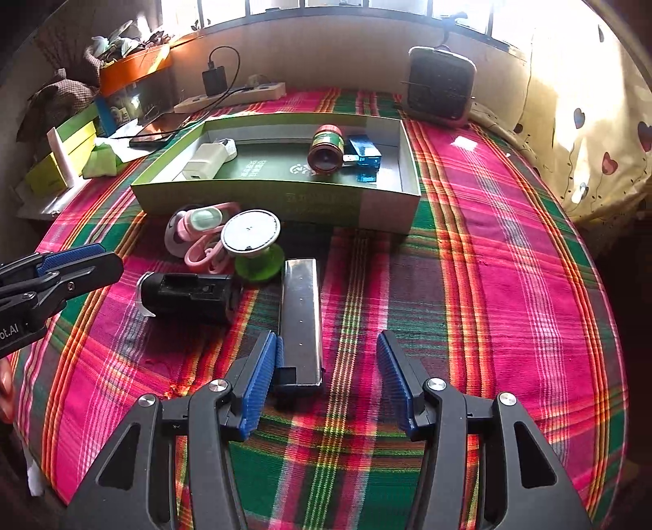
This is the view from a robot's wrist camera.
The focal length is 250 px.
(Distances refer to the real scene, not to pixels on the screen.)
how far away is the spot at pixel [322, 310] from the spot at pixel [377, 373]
Roughly 46mm in a straight line.

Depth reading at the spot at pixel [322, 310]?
Close to 140mm.

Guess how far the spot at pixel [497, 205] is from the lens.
I'd estimate 201mm.

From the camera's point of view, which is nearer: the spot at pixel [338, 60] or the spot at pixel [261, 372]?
The spot at pixel [261, 372] is closest.

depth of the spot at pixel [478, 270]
154mm, roughly.

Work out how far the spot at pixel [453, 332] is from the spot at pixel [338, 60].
~590mm

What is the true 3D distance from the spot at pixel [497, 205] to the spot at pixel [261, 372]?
About 252mm apart.

